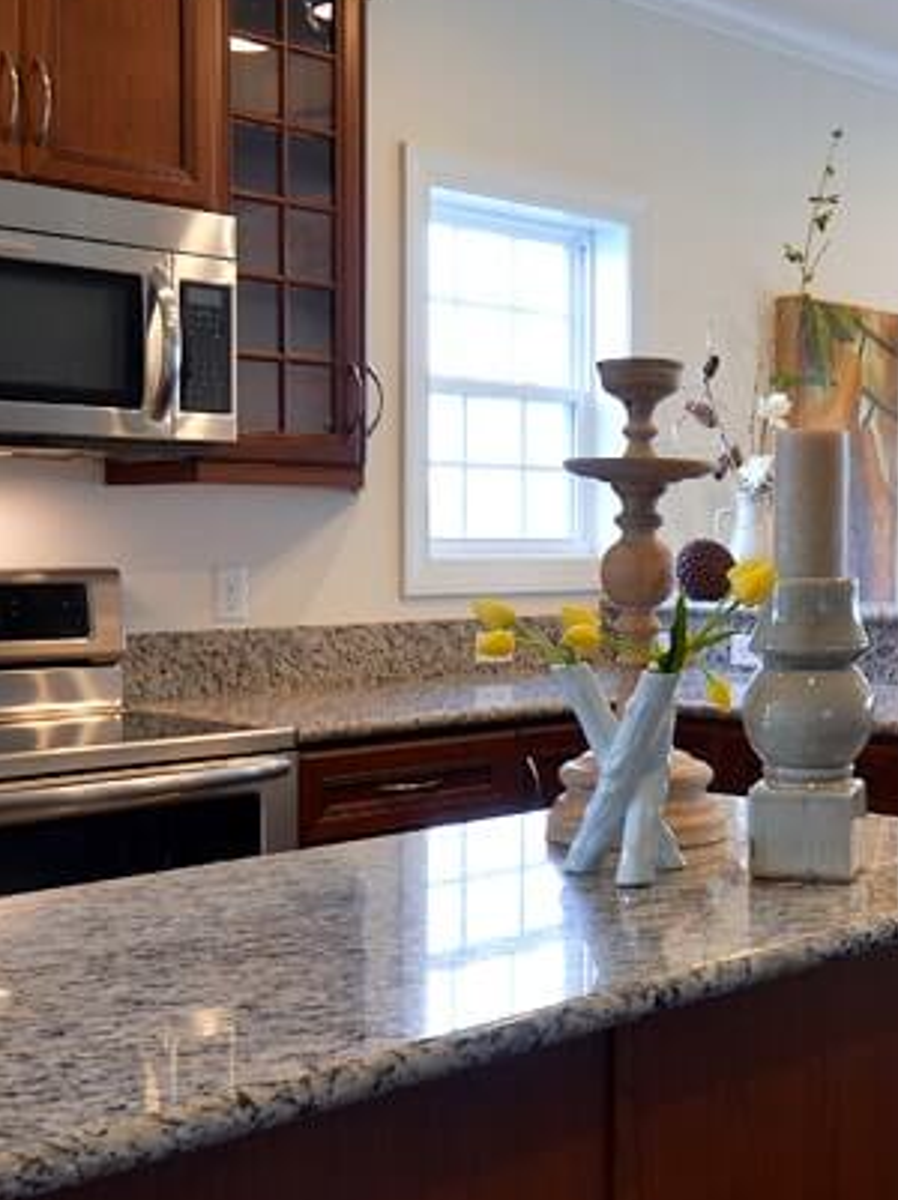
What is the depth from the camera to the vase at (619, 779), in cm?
153.5
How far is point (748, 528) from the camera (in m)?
4.227
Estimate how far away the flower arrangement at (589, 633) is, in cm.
156.3
